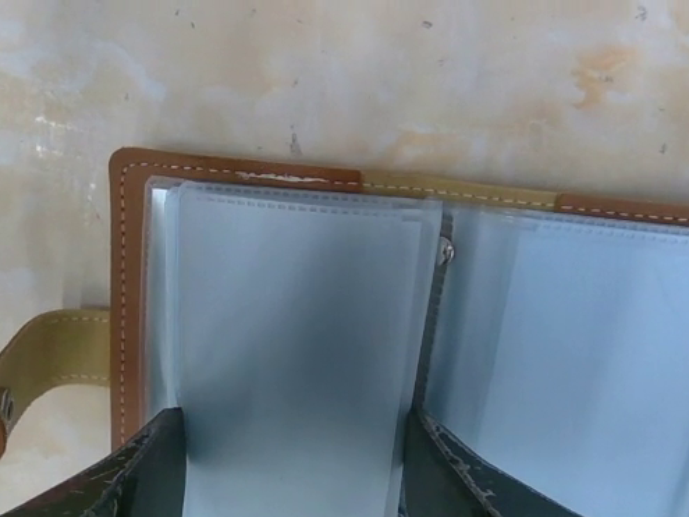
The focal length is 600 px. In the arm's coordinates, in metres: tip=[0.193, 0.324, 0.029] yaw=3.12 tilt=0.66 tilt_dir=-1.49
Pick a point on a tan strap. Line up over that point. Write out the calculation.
Tan strap: at (54, 354)
Going straight down, the gripper lands at: (299, 421)
Error right in the picture ~ -0.064 m
Error up in the picture ~ 0.014 m
Picture right, in the arm's axes = (cos(yaw), sin(yaw)) = (cos(3.12), sin(3.12)) = (-1.000, 0.022)
Picture up, in the arm's axes = (-sin(yaw), cos(yaw)) = (-0.022, -1.000)
Move = error right * picture right + error up * picture up = -0.064 * (-1.000, 0.022) + 0.014 * (-0.022, -1.000) = (0.064, -0.015) m
New position = tip + move = (0.193, 0.324) + (0.064, -0.015) = (0.257, 0.309) m
Length of the move = sqrt(0.064**2 + (-0.015)**2) = 0.066 m
Lined up already (within 0.02 m)? 0.066 >= 0.02, so no
